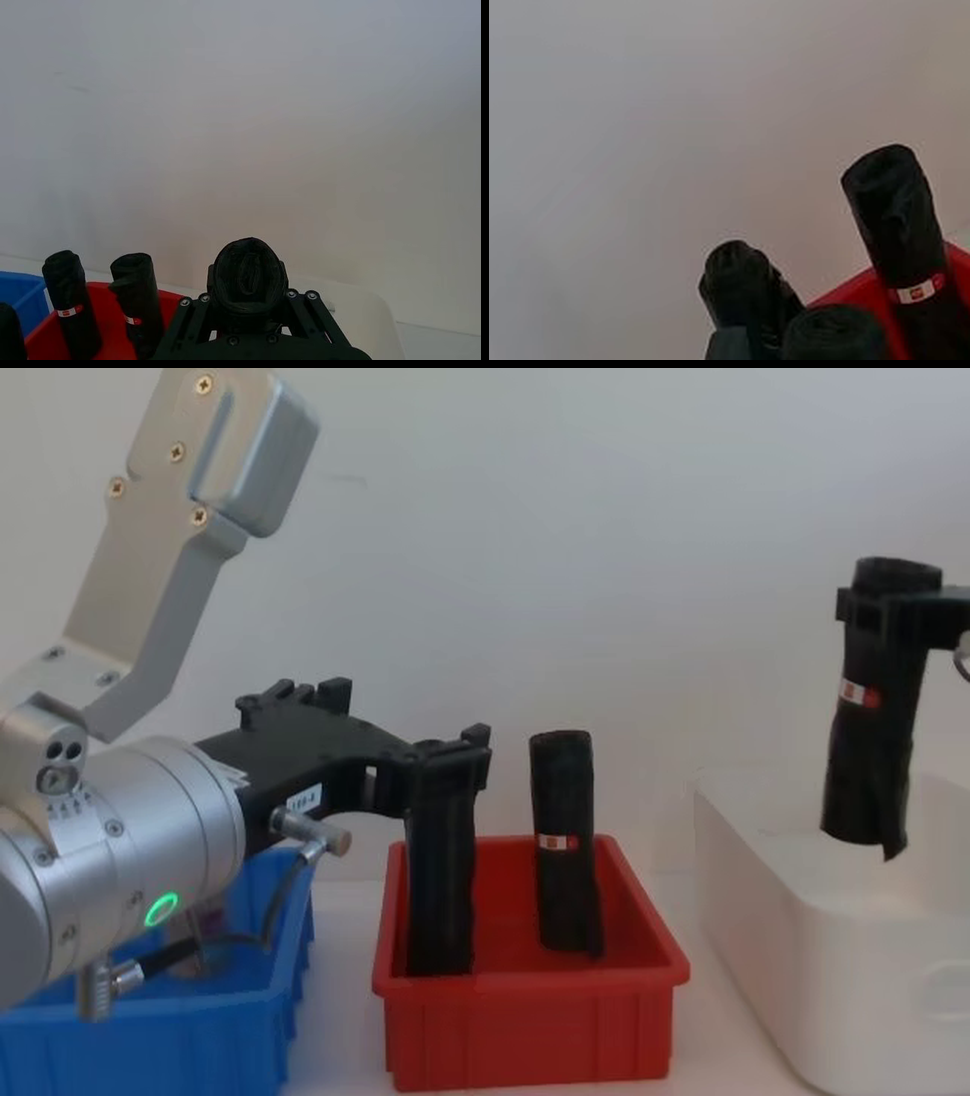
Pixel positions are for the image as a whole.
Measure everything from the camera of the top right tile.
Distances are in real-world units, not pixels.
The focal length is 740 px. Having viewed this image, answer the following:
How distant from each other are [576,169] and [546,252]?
55 mm

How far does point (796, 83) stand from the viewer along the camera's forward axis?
0.53 m

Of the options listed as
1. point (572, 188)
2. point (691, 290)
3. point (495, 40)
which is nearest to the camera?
point (495, 40)

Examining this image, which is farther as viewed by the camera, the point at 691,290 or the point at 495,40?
the point at 691,290

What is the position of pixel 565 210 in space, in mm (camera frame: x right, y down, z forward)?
(-101, 18, 496)

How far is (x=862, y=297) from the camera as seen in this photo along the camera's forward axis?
1.547ft

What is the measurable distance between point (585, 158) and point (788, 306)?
0.19 m

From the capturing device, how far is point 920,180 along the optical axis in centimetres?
38.7

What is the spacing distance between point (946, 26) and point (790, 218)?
19.4 centimetres

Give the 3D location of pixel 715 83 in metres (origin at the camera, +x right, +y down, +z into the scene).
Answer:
(-0.009, -0.066, 0.511)

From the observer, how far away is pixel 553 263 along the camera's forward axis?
1.645 ft

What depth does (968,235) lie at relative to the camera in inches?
23.78

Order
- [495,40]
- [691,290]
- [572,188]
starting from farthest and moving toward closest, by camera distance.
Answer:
[691,290]
[572,188]
[495,40]

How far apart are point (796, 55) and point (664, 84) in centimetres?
9.6

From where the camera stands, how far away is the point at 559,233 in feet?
1.63

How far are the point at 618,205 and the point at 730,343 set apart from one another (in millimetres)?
335

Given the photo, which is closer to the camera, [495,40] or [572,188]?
[495,40]

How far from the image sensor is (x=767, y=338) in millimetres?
365

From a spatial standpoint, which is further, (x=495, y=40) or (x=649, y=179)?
(x=649, y=179)

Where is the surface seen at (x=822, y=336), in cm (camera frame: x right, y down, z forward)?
(3.5, 5.7, 27.8)

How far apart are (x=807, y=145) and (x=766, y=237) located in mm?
73

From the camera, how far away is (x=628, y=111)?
0.50 m

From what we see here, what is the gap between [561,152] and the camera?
487mm
